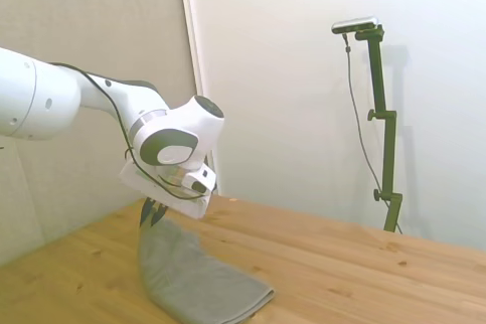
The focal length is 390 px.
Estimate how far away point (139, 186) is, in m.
0.838
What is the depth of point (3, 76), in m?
0.459
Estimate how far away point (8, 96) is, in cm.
46.4
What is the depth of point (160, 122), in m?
0.681
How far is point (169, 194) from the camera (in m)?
0.838
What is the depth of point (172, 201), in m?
0.845
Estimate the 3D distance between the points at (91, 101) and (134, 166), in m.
0.189
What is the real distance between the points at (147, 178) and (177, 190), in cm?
6.8
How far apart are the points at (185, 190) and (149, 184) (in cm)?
7.8
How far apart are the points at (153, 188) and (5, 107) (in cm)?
40.9
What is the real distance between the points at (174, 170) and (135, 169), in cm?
9.7
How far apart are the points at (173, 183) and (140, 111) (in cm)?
17.3
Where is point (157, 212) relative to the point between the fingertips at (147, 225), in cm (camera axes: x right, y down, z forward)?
3.0, -3.6, -3.5
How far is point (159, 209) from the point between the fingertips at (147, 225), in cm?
6.9
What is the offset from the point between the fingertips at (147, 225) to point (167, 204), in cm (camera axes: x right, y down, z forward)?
5.4, -5.6, -4.9
